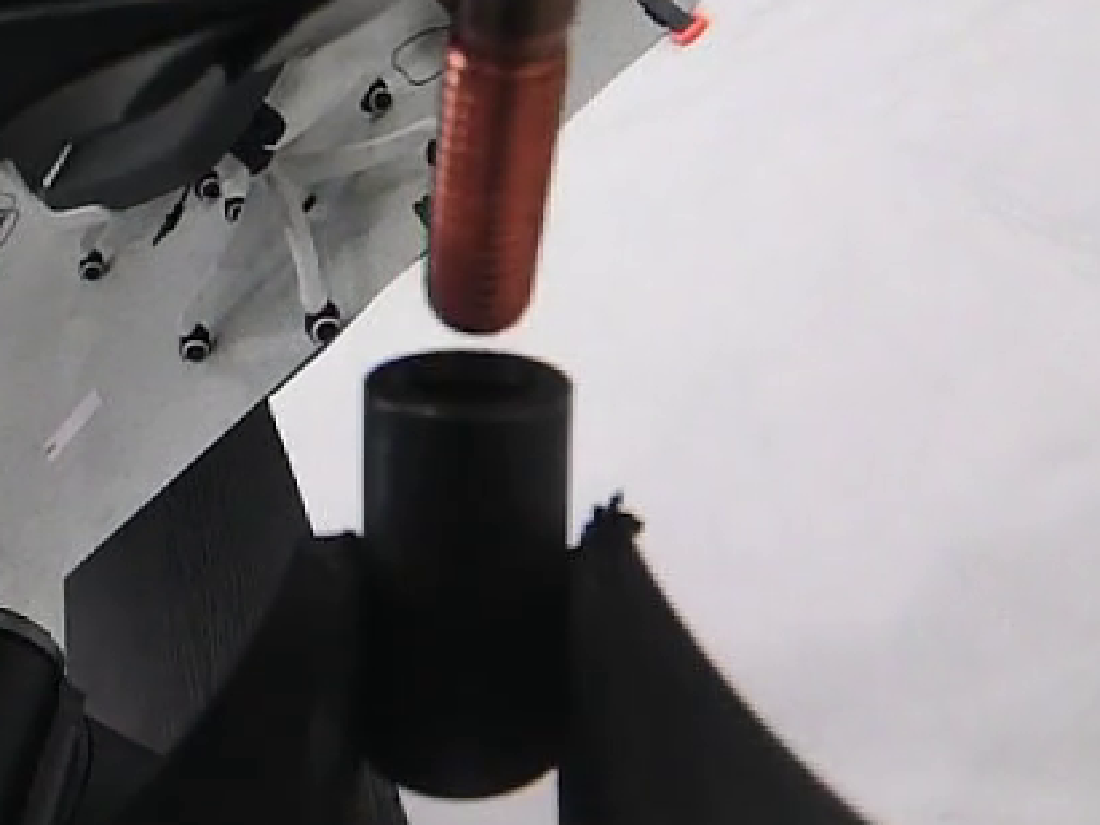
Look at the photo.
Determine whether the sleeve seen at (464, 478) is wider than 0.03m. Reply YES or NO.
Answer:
NO
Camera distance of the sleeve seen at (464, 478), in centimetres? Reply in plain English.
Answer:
Relative to the camera, the sleeve seen at (464, 478) sits at a depth of 10.5cm.
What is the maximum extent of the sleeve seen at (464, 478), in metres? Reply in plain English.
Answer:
The true length of the sleeve seen at (464, 478), not its pixel size, is 0.036m.
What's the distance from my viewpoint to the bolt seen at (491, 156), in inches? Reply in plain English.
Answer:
The z-distance from the camera to the bolt seen at (491, 156) is 4.5in.
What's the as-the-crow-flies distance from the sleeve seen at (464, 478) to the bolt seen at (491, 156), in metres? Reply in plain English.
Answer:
As the crow flies, the sleeve seen at (464, 478) to the bolt seen at (491, 156) is 0.028m.
